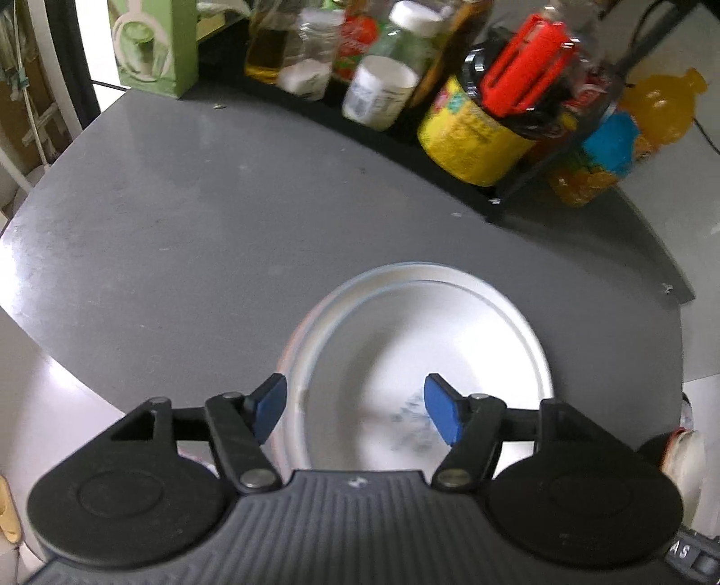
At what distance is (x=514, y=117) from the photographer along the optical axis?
0.219 meters

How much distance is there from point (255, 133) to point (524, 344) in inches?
11.38

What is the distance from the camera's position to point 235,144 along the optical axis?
26.0 cm

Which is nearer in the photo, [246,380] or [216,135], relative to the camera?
[246,380]

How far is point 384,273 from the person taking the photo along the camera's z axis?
8.71 inches

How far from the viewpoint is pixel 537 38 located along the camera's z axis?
0.151 metres

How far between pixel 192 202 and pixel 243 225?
0.047m

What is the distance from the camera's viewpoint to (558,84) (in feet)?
0.626

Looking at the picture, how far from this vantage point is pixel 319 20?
0.206m

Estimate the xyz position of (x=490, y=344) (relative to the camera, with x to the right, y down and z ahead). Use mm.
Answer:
(103, 34, 244)

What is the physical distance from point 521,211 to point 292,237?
260mm

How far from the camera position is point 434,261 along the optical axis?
28.4 centimetres

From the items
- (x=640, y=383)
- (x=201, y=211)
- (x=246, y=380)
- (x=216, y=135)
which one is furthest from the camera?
(x=640, y=383)

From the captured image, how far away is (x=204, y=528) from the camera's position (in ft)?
0.139

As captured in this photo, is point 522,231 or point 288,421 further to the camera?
point 522,231

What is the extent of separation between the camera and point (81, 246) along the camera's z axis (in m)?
0.195

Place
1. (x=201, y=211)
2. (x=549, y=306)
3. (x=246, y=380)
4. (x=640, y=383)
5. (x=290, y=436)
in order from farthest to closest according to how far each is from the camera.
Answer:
1. (x=640, y=383)
2. (x=549, y=306)
3. (x=201, y=211)
4. (x=246, y=380)
5. (x=290, y=436)

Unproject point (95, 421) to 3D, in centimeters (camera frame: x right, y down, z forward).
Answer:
(-17.7, 8.3, 16.6)

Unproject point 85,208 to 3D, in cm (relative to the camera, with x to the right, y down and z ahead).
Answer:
(-22.2, -7.5, 20.3)

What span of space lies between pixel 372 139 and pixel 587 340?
321 mm

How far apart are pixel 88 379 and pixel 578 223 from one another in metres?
0.557

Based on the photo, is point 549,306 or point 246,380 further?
point 549,306

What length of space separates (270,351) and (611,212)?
54.0 cm
